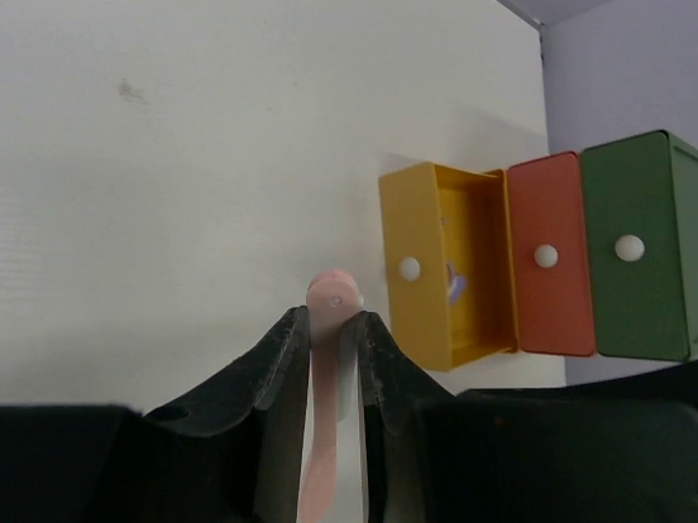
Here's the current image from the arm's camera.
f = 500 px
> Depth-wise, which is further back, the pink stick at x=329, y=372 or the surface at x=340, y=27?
The surface at x=340, y=27 is the more distant one.
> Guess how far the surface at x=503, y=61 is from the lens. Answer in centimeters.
About 67.1 cm.
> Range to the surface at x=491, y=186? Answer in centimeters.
Around 52.2 cm.
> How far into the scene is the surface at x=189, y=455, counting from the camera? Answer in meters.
About 0.046 m from the camera.
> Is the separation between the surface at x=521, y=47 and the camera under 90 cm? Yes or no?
Yes.
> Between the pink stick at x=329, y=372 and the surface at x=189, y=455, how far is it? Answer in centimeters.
~10.7 cm
